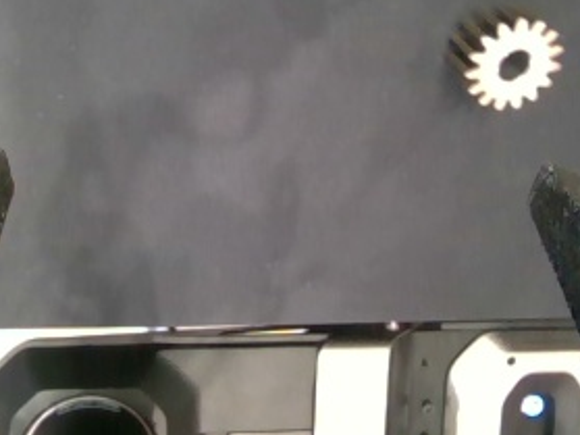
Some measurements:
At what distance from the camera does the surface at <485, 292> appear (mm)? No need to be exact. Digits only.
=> 416
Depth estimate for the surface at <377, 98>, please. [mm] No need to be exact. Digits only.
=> 328
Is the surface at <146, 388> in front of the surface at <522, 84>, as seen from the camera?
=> No.
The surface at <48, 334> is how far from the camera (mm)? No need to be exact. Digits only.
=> 421
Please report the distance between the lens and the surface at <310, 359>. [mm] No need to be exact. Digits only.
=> 476
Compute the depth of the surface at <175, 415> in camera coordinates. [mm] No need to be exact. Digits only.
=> 460
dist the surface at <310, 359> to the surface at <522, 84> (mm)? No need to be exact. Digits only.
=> 245
